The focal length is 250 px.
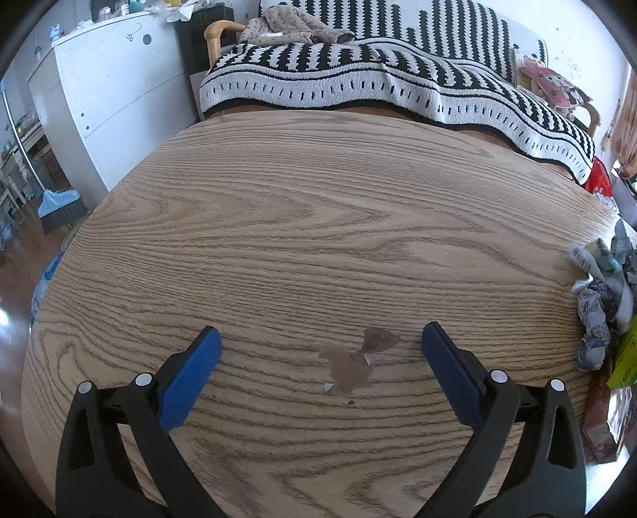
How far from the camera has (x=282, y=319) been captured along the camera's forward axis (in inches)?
4.83

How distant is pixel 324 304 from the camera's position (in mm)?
127

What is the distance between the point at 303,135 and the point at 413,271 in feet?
0.61

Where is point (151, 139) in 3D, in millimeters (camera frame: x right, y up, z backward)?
(-848, 598, -911)

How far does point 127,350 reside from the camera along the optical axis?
107 mm

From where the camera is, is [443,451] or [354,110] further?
[354,110]

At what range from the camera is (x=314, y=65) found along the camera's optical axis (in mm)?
577

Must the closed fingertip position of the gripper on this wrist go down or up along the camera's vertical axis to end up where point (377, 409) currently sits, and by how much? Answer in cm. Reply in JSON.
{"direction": "down", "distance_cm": 3.5}

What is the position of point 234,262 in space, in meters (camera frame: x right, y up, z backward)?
(-0.052, -0.003, -0.144)

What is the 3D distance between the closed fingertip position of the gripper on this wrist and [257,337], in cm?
3.5

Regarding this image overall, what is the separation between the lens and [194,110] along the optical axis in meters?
1.16

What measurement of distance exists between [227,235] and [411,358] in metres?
0.14

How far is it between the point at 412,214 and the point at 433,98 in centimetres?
65.1

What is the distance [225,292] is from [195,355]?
5.3cm

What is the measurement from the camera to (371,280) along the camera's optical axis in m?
0.14

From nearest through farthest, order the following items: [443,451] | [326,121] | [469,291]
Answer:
1. [443,451]
2. [469,291]
3. [326,121]

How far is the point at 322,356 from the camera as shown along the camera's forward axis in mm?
111

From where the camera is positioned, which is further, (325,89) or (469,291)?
(325,89)

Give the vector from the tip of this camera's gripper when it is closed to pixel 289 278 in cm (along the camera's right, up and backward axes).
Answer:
(-1.7, 2.3, -0.6)

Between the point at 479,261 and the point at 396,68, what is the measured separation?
0.71 metres

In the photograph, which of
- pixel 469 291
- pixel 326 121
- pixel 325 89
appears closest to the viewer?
pixel 469 291

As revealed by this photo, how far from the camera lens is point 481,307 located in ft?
0.40

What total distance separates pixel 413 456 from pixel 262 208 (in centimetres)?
17.8

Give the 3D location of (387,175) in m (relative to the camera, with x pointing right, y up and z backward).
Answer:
(0.058, 0.069, -0.193)

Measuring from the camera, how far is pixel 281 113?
28.0 centimetres

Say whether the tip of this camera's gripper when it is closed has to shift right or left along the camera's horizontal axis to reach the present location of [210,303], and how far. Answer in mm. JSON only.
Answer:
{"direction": "left", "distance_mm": 62}

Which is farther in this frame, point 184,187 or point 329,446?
point 184,187
